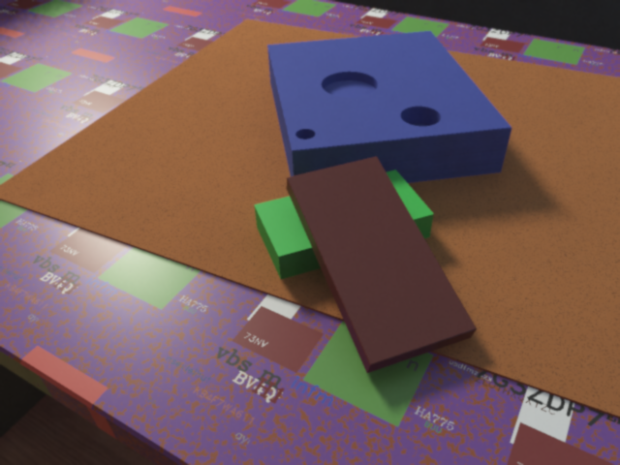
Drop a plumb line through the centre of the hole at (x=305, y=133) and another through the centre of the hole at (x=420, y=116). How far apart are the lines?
9.5 cm

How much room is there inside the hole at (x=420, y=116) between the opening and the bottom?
1.6 cm

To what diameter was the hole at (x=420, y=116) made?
3.2 cm

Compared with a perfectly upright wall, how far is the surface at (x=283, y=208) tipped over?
90°

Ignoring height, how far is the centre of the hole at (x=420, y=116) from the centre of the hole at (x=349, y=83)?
8.0 cm

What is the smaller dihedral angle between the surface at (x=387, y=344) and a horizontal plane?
14°

